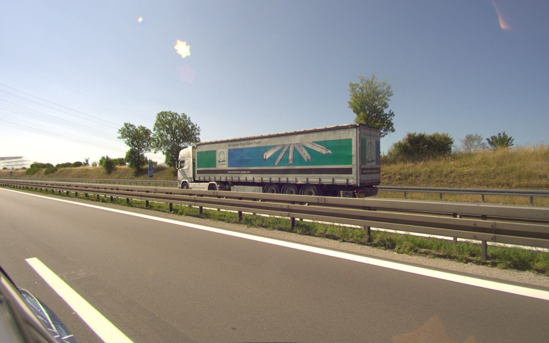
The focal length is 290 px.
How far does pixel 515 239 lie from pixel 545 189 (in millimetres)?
16544

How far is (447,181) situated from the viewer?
1948 cm

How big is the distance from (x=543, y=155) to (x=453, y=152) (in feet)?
16.6

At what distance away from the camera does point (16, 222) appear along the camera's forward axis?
363 inches

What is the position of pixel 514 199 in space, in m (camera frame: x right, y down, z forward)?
(13.18, 1.54, 15.37)

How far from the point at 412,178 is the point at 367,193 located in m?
2.57

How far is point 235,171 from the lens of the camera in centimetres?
1924

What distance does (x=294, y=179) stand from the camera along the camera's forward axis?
1589cm

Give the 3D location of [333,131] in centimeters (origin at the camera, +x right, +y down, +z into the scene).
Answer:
(316, -191, 1433)

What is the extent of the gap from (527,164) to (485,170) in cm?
228

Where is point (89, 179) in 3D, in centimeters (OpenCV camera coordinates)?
(-4006, 184, 6336)

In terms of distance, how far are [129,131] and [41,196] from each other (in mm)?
34120

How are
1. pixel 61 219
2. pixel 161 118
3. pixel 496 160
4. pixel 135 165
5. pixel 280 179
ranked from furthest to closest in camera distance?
pixel 135 165
pixel 161 118
pixel 496 160
pixel 280 179
pixel 61 219

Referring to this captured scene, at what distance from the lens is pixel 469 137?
76.8ft

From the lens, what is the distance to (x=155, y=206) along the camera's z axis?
1274 cm

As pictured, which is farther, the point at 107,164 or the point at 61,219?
the point at 107,164

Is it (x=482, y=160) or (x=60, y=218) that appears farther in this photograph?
(x=482, y=160)

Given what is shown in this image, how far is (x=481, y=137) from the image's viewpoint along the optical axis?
76.1 ft

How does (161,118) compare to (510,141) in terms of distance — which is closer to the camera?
(510,141)

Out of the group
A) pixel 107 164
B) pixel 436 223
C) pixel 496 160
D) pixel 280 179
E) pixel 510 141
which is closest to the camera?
pixel 436 223

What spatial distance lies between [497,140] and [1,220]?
29.9 metres

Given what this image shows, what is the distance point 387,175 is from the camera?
41.2 feet

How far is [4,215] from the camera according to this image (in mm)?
11006
